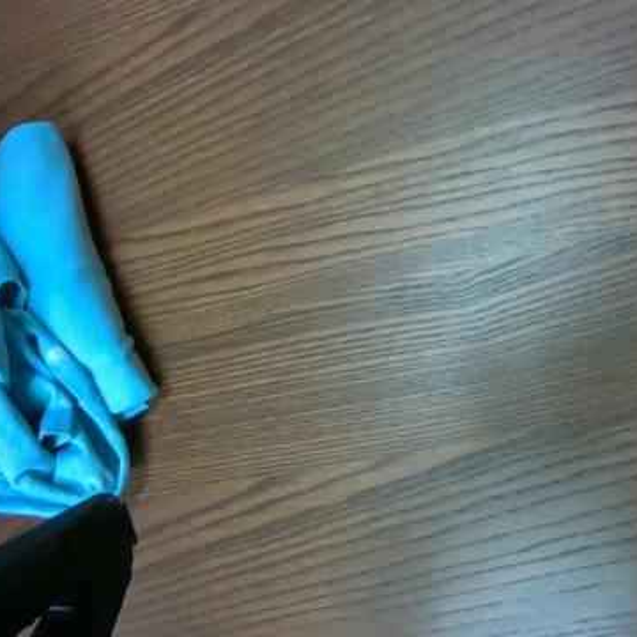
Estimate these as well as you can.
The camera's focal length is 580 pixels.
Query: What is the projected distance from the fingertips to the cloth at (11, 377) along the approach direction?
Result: 198mm
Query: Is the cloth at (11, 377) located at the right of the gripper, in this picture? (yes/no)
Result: no
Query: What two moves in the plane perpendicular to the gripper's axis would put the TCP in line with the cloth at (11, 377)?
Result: 215mm left and 90mm down
